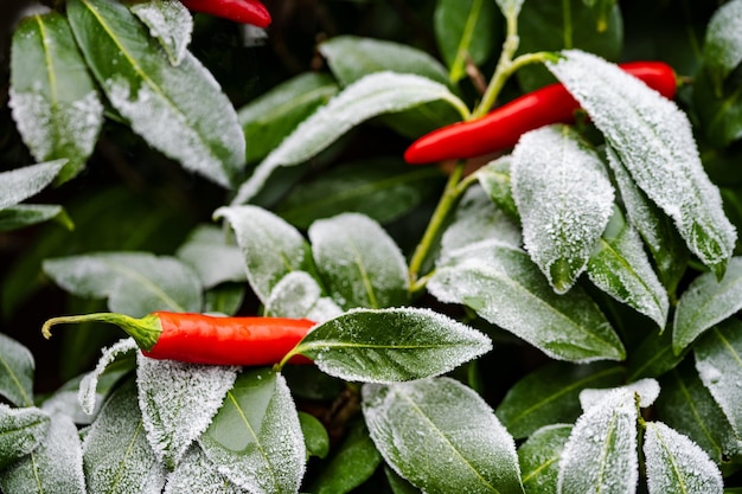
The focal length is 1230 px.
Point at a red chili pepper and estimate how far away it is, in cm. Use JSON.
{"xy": [520, 119], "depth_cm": 45.7}
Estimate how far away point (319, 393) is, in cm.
45.0
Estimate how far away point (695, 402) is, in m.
0.43
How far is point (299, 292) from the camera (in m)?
0.45
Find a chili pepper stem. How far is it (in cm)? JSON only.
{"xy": [125, 322], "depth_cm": 38.9}
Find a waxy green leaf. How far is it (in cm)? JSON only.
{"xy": [525, 302], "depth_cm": 42.3}
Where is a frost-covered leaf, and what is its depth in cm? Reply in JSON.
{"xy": [346, 117], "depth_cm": 46.3}
